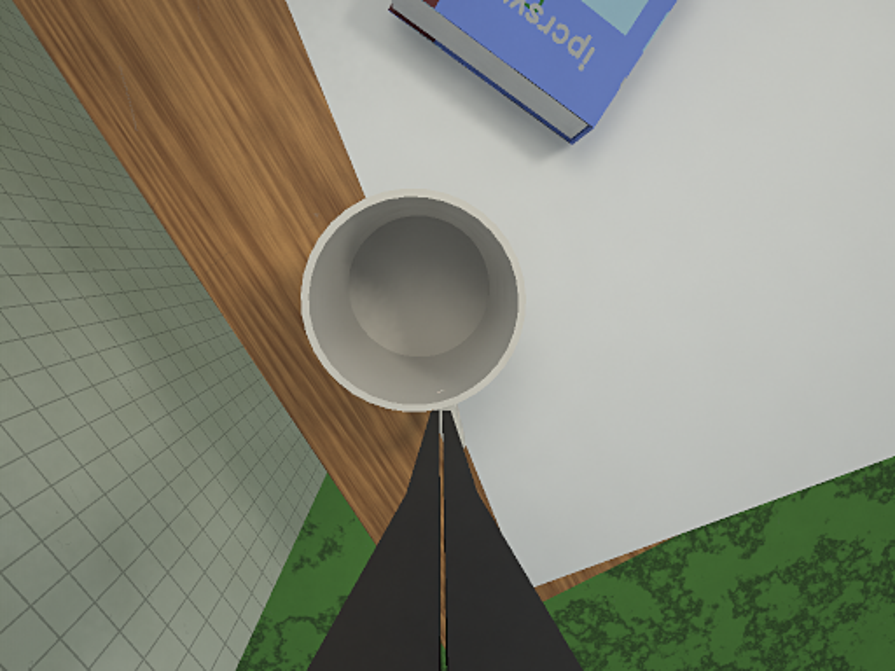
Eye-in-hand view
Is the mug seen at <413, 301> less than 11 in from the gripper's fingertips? Yes
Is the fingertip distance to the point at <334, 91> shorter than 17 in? Yes
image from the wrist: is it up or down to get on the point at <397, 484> Down
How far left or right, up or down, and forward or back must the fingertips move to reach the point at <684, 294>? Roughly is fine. 6 in right, 1 in up and 5 in forward
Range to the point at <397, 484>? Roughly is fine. 11 in
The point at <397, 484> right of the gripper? No
